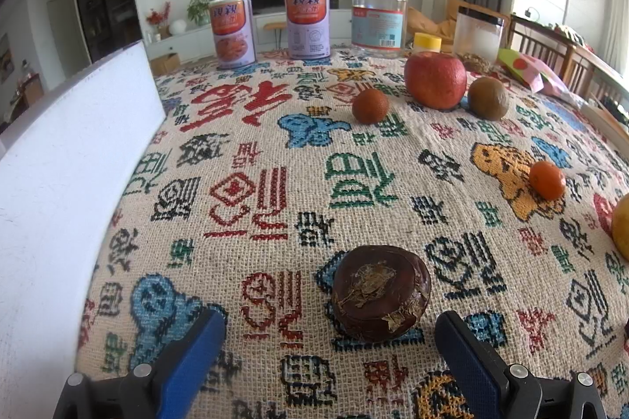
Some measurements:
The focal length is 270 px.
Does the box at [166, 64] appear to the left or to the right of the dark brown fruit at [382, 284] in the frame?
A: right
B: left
B: left
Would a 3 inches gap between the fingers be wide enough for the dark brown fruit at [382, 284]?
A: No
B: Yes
B: Yes
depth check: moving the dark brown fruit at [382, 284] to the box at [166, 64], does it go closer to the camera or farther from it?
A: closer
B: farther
B: farther
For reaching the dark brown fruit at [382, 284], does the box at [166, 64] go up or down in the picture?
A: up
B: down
B: down
